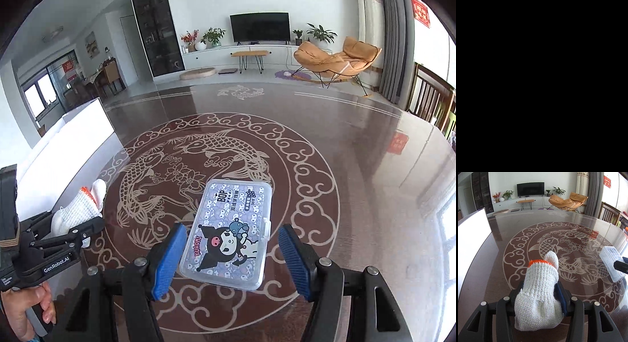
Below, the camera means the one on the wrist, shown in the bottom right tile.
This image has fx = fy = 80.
Please tell me the depth of the dark glossy counter at (567,224) as seen from the camera. I need it in centimeters. Round it.
28cm
Please tell me the depth of the white knit glove at (540,289) as seen from the camera. I need it in centimeters. Round it.
8cm
Please tell me the depth of the surface at (527,228) as seen from the camera. I need it in centimeters. Round it.
24cm
Please tell me the depth of the surface at (496,271) as seen from the camera. I need it in centimeters. Round it.
13cm
Please tell me the depth of the surface at (494,209) as seen from the camera. I need it in centimeters. Round it.
218cm
